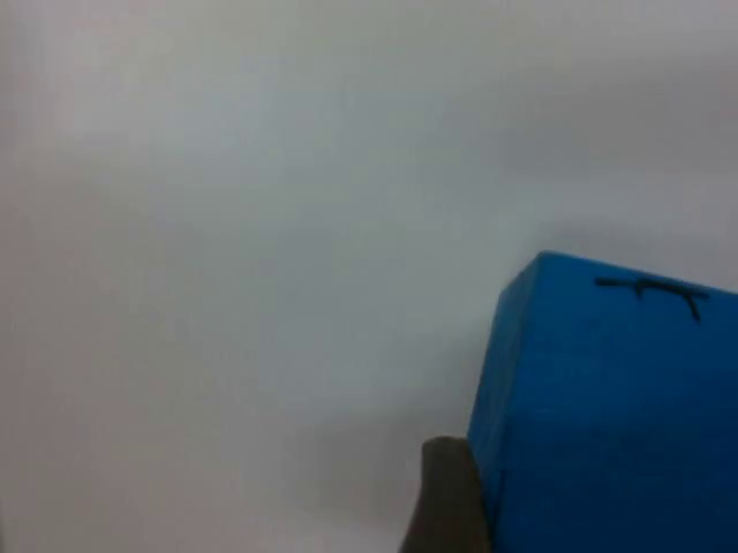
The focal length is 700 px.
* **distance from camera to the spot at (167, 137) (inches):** 6.8
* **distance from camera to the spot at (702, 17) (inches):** 6.6
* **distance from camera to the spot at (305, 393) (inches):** 6.6
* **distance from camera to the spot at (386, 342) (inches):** 6.6
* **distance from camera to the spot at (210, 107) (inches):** 6.8
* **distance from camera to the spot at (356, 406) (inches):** 6.6
